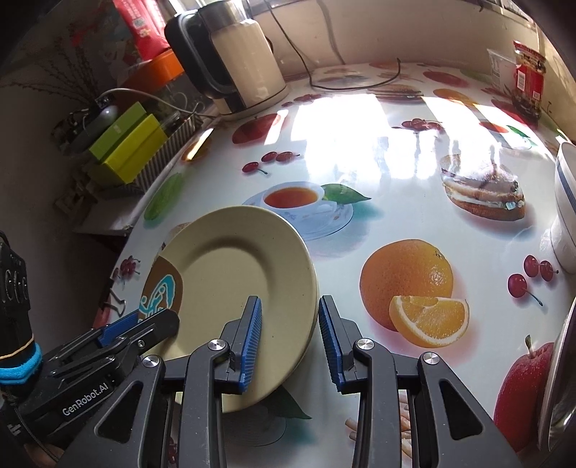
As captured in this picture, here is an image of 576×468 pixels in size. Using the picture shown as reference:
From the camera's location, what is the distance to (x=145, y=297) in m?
0.157

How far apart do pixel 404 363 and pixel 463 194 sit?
0.494ft

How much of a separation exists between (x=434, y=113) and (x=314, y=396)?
0.323 meters

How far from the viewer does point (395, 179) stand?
0.169m

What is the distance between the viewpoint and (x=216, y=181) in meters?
0.259

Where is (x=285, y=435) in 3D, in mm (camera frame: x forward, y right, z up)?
(100, -1, -119)

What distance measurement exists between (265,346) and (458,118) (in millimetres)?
323

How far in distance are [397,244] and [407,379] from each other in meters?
0.099

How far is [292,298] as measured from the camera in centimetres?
11.6

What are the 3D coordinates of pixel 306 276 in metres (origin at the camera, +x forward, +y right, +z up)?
(0.117, 0.010, -0.017)

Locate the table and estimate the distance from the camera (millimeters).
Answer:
[378,223], 155 millimeters

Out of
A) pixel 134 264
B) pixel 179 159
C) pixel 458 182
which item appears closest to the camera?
pixel 458 182

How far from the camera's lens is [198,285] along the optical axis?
15.7 centimetres

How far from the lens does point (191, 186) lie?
0.278 meters

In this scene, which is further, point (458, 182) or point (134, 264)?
point (134, 264)

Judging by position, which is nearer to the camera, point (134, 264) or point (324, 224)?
point (324, 224)

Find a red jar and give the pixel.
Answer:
(527, 79)

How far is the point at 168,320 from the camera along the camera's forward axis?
0.443ft

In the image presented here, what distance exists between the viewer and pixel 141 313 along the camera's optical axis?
151mm
